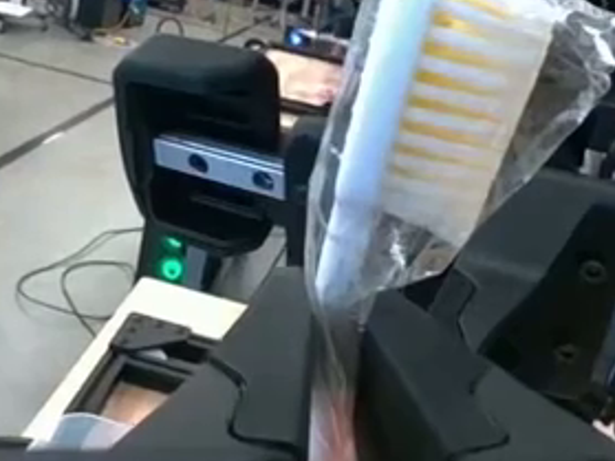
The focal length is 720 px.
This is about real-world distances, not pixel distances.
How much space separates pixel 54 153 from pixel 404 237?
361.4 centimetres

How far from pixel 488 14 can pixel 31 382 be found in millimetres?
2012

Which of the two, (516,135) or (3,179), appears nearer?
(516,135)

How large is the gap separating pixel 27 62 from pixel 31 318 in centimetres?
325.8

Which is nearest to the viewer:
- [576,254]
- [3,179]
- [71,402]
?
[576,254]

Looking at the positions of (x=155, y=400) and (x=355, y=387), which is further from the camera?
(x=155, y=400)

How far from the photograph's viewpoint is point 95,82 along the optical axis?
15.260 feet

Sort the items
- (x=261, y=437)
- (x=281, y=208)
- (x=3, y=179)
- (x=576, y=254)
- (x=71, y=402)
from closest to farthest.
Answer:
1. (x=261, y=437)
2. (x=576, y=254)
3. (x=281, y=208)
4. (x=71, y=402)
5. (x=3, y=179)

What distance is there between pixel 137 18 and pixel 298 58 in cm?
353.9

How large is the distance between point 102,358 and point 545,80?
56.6 cm

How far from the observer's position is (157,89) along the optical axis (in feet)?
0.613

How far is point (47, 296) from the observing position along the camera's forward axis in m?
2.284

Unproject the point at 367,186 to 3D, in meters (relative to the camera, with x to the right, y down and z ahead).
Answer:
(0.007, -0.005, 0.088)

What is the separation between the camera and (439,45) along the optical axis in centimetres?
8.2

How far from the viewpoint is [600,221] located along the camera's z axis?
0.482 ft

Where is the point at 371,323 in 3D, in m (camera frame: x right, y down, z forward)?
(0.008, 0.011, 0.089)

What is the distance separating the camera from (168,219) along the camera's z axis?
210 millimetres

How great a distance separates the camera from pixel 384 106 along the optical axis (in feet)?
0.276

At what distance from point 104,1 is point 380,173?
221.96 inches

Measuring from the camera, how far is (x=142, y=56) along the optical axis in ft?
0.612

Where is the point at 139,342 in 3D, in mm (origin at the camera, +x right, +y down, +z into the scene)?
(-150, 99, 632)

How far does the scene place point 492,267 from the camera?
148mm

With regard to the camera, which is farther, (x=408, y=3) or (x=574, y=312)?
(x=574, y=312)
